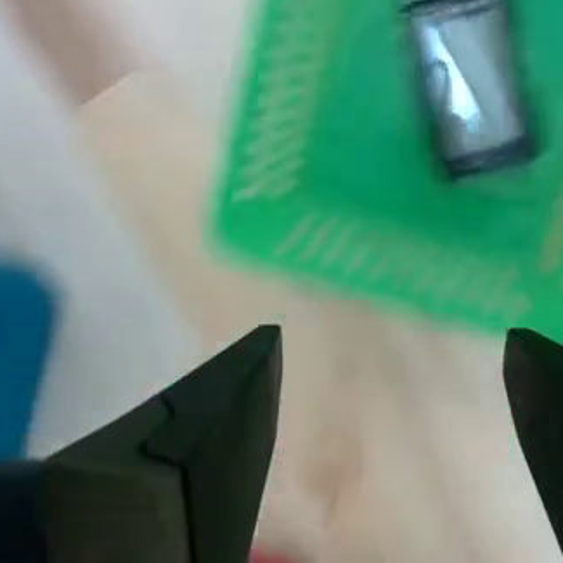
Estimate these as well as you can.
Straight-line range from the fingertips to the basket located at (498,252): ten centimetres.
